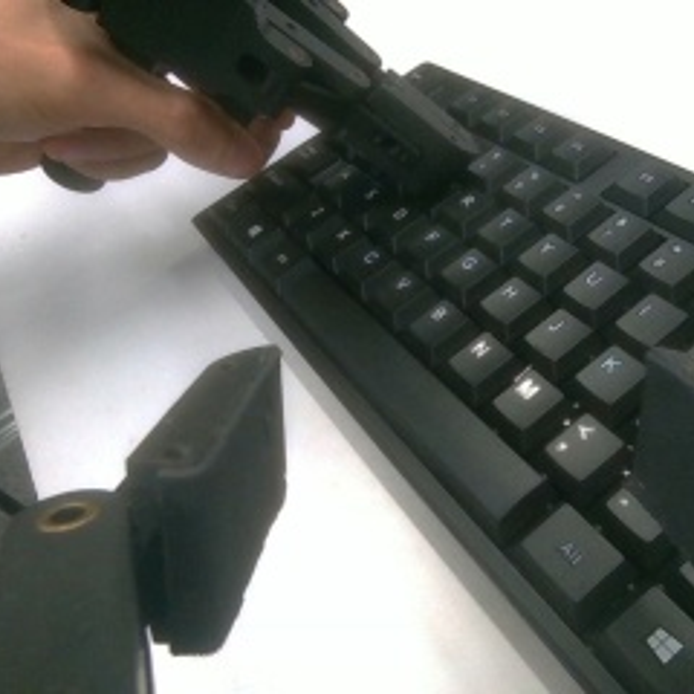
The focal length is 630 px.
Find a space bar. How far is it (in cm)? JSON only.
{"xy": [501, 490], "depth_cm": 14.5}
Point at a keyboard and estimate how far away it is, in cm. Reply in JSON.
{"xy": [475, 305], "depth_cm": 18.5}
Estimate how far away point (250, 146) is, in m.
0.21
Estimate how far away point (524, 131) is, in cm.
22.4
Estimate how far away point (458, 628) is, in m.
0.15
